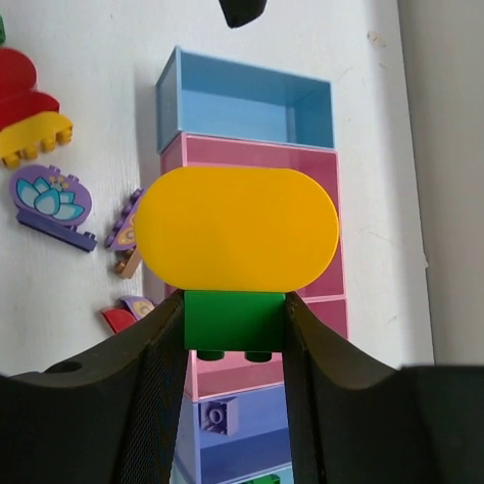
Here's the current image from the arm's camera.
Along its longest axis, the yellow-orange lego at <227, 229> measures 62 mm.
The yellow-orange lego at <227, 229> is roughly 37 mm across.
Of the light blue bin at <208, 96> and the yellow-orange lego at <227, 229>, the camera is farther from the light blue bin.
